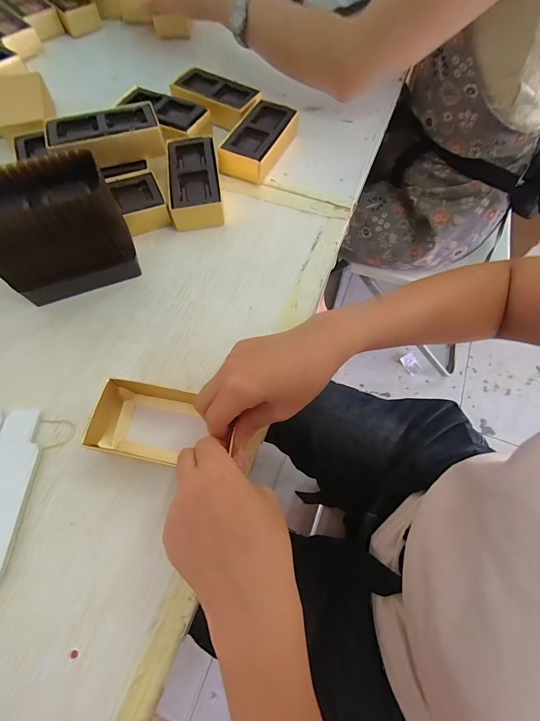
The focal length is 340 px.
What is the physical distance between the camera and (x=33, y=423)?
0.940 feet

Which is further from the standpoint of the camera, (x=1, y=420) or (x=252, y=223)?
(x=252, y=223)

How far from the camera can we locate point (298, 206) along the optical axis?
39.6 centimetres

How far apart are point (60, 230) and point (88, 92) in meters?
0.426

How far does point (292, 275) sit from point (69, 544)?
0.304 metres

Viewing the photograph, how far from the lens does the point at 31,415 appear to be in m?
0.289

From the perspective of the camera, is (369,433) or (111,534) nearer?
(111,534)

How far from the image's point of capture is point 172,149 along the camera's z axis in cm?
39.6

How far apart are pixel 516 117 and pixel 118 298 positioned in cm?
60.9

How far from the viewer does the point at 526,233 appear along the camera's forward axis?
3.261ft

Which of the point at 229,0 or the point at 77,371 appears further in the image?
the point at 229,0

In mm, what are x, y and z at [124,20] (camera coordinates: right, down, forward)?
(-245, -572, 567)

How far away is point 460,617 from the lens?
22.5 cm

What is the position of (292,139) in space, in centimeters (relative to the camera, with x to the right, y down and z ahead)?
(3.0, -29.1, 44.3)

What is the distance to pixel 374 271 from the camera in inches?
28.82

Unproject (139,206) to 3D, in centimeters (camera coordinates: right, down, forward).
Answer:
(-14.3, -16.9, 37.1)

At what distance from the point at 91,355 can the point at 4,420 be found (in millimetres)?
86

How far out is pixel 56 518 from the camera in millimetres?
256

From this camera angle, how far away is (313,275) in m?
0.356

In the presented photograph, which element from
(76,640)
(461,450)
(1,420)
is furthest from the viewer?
(461,450)

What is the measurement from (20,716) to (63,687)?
0.087 ft

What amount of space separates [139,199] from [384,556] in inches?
18.39

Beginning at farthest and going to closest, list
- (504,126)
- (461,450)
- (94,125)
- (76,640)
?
(504,126) → (461,450) → (94,125) → (76,640)
